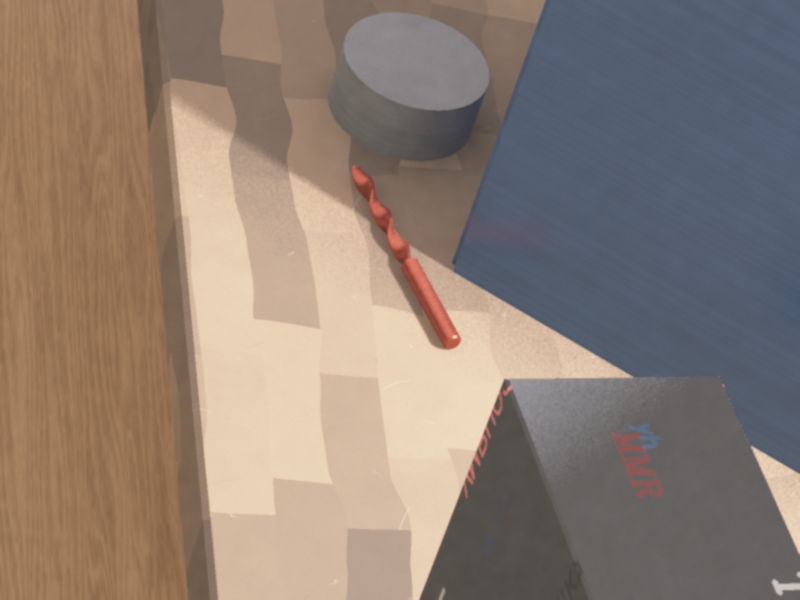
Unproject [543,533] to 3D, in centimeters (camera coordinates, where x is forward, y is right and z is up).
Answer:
(76.6, 3.5, -5.6)

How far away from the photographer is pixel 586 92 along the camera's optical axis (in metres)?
1.049

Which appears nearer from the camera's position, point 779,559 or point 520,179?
point 779,559

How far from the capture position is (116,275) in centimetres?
198.2

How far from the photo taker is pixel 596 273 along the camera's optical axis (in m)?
1.086

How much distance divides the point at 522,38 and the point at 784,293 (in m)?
0.218

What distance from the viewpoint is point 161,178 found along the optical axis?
3.735 feet

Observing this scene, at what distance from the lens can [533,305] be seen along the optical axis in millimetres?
1107

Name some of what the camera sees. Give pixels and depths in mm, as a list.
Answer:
- cylinder [408, 86]: 1147 mm

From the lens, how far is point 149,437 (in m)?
1.887

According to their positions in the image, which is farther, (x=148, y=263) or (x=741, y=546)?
(x=148, y=263)

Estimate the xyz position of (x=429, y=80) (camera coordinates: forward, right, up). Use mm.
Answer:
(1153, 11, 80)

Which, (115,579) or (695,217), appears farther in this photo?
(115,579)

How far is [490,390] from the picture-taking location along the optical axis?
1.078m

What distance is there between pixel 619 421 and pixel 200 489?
0.257 metres

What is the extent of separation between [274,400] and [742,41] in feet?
0.633

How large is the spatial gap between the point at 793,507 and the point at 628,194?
0.120 meters

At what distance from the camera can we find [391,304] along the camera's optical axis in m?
1.097
